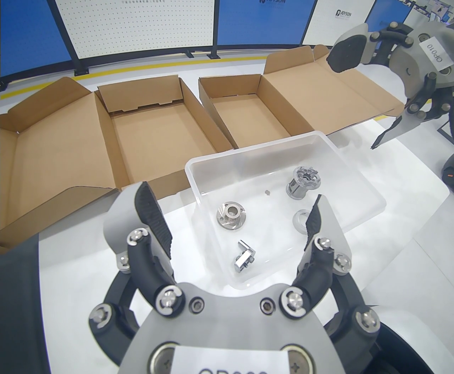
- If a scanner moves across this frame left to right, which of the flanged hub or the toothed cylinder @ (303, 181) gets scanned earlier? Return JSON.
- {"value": "the flanged hub"}
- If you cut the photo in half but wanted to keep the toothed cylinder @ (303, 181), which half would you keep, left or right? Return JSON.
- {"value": "right"}
